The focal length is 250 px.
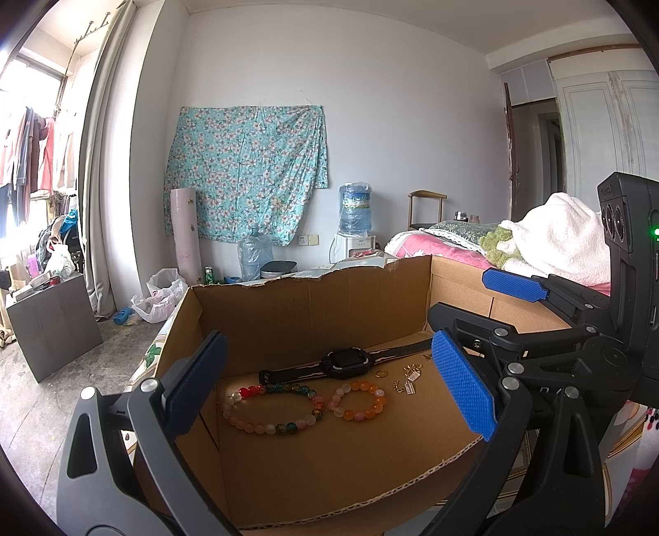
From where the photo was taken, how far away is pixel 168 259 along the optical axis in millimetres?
1781

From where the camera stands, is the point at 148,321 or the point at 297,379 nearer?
the point at 297,379

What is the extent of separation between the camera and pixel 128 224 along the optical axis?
119.8cm

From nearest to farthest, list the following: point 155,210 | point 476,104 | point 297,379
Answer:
point 297,379 < point 155,210 < point 476,104

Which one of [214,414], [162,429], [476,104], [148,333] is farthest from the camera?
[476,104]

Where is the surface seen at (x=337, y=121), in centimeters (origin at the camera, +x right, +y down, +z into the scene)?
(5.5, -117.2, 188.3)

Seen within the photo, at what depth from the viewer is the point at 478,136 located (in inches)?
78.58

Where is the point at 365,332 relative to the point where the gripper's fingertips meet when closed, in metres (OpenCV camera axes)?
(0.043, 0.052, 0.173)

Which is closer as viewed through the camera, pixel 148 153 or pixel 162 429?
pixel 162 429

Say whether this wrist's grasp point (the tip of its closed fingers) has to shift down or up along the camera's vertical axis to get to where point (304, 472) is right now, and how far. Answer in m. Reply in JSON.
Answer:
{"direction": "down", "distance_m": 0.122}

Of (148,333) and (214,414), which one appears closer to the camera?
(214,414)

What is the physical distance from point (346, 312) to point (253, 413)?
0.15 metres

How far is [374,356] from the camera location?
0.924 feet

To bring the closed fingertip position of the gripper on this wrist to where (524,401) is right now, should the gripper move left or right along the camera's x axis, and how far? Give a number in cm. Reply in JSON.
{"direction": "right", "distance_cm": 5.4}

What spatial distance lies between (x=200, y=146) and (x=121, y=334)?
150.5cm

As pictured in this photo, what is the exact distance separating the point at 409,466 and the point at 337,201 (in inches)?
80.19

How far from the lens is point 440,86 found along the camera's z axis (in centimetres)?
183.6

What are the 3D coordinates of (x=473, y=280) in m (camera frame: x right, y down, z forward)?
(0.163, 0.022, 0.257)

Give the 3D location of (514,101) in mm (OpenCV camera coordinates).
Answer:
(2241, -1956, 1989)

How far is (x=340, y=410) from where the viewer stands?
20.1 cm

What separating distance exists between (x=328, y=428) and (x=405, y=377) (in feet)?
0.35

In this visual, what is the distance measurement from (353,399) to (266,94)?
219.1 cm

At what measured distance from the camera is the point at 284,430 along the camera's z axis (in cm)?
17.8

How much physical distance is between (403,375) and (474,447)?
0.397 ft

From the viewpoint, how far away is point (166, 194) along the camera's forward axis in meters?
1.69

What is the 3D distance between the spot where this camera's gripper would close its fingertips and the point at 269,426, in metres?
0.13

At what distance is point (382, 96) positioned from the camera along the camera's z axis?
6.051ft
